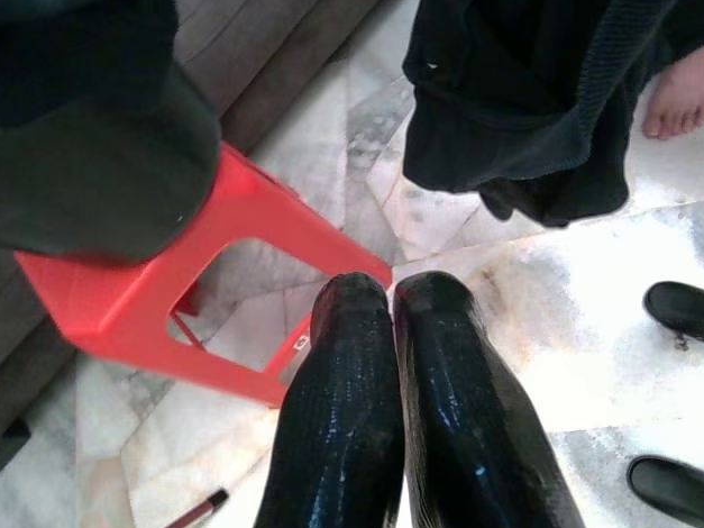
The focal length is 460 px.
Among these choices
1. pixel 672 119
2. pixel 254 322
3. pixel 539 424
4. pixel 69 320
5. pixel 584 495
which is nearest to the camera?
pixel 539 424

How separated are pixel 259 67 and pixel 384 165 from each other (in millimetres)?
284

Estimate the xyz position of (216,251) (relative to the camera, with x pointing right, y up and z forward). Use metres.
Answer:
(-0.155, 0.015, 0.519)

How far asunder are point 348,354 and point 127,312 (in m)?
0.49

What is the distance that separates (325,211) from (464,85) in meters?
0.65

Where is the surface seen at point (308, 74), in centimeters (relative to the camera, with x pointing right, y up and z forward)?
(-8.5, 36.8, 88.0)

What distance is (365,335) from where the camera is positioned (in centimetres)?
7.0

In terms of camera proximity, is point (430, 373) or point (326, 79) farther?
point (326, 79)

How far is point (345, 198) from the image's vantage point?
88.9cm

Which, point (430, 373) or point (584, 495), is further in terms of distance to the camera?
point (584, 495)

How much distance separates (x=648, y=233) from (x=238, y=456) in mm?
770

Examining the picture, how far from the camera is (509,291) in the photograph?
0.73 m

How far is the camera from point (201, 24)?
0.65 meters

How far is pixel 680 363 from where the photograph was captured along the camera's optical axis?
1.980ft

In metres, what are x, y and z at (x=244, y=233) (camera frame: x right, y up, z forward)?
(-0.127, 0.036, 0.535)

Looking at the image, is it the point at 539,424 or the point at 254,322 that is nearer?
the point at 539,424

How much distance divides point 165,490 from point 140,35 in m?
0.83

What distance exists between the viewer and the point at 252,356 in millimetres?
868

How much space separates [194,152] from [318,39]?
21.30 inches

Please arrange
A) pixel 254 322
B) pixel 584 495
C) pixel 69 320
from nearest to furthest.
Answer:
pixel 69 320 → pixel 584 495 → pixel 254 322

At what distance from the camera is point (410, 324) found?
0.245 ft

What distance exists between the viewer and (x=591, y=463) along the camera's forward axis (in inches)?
23.90

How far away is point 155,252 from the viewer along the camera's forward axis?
18.24 inches
